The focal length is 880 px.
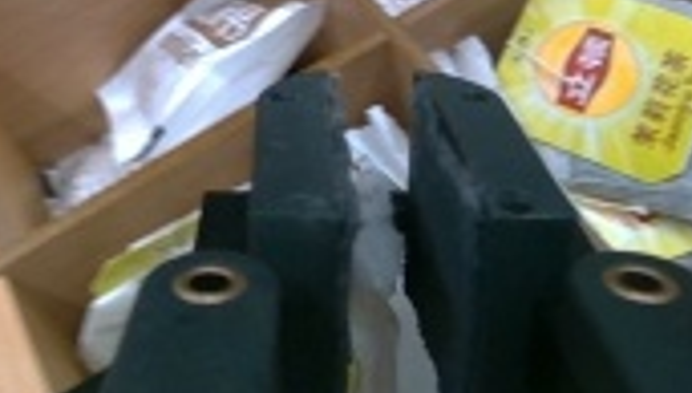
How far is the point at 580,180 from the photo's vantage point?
139mm

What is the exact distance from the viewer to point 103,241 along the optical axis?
0.426ft

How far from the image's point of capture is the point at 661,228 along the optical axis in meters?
0.138

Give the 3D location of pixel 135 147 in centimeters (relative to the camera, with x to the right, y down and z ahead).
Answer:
(-4.6, -1.1, 19.2)

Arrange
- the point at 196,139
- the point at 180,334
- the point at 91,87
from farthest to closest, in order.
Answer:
the point at 91,87
the point at 196,139
the point at 180,334

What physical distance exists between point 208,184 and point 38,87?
8.0 centimetres

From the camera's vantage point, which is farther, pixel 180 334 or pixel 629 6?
pixel 629 6

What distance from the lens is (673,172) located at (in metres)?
0.137

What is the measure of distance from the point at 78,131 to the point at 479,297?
6.07 inches

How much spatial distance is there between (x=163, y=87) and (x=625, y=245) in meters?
0.090

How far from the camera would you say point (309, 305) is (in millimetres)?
75

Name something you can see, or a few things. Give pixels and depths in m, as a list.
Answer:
- yellow tag (617, 79): 0.140 m

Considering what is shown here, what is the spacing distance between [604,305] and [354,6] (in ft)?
0.277

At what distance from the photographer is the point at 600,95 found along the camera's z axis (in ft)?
0.460

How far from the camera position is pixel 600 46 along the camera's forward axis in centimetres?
14.2

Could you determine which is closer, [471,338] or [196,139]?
[471,338]

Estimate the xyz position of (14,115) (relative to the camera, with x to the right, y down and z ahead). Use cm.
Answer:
(-7.5, -1.8, 19.5)

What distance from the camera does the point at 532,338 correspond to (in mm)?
78
